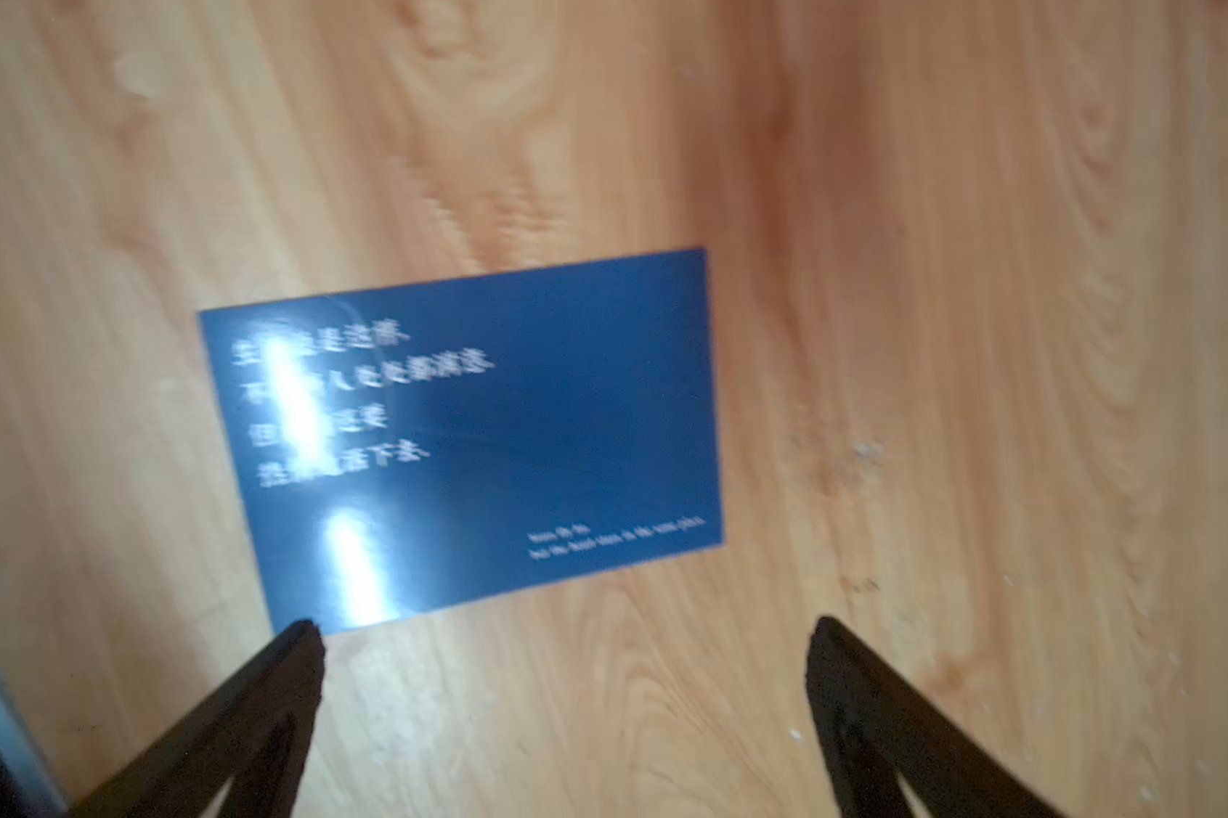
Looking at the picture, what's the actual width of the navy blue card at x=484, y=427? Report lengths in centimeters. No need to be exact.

I'd put it at 9 cm.

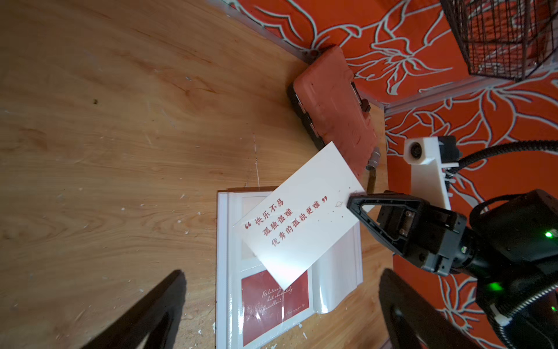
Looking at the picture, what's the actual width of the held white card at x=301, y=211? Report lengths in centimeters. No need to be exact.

I'd put it at 10 cm.

